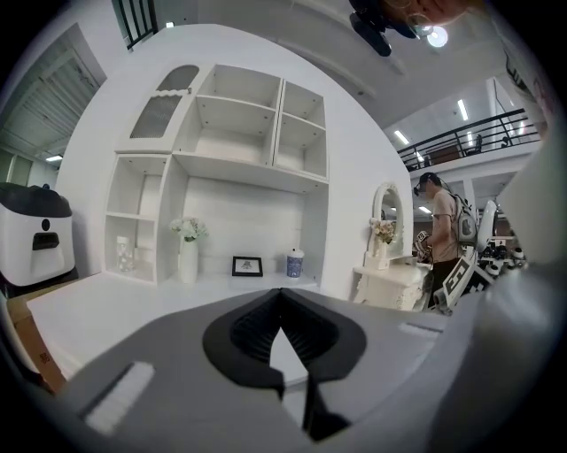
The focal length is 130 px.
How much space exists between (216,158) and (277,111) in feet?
1.27

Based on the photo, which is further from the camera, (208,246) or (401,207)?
(401,207)

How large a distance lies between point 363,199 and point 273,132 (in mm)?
944

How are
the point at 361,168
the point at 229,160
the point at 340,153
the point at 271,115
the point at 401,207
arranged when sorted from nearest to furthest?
the point at 229,160 → the point at 271,115 → the point at 340,153 → the point at 361,168 → the point at 401,207

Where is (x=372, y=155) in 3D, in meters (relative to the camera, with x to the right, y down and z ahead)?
(0.959, -0.734, 1.157)

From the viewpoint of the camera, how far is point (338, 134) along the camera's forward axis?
978mm

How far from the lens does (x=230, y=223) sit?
0.70 meters

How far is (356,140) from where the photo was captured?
3.505 ft

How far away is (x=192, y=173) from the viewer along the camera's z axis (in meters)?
0.59

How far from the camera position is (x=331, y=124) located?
956mm

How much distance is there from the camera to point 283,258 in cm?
79.6

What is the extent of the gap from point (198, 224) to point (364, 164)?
1391mm

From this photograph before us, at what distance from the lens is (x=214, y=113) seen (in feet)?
1.73

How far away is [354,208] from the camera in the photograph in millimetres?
1006

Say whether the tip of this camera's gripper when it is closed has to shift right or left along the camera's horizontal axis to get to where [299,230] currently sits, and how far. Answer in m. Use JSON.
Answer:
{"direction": "right", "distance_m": 0.108}

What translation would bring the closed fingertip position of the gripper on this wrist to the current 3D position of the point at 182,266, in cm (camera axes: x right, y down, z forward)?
(-40.0, 11.5, 34.0)

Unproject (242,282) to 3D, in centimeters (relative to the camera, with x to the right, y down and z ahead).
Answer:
(-17.6, 26.1, 56.0)

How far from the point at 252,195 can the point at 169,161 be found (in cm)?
44.3

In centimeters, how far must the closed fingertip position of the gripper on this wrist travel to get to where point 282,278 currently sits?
59.8

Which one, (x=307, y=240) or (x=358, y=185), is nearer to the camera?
(x=307, y=240)

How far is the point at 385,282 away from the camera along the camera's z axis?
2.512 feet

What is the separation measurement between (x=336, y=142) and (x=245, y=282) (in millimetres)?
1187

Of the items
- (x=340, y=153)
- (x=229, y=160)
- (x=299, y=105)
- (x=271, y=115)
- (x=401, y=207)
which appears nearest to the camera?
(x=229, y=160)

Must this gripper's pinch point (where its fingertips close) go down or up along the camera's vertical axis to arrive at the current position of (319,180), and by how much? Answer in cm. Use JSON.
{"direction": "up", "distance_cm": 26.4}

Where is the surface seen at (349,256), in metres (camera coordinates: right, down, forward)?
(0.541, 0.251, 0.983)

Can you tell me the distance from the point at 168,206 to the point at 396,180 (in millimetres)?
2173

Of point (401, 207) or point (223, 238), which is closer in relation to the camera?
point (223, 238)
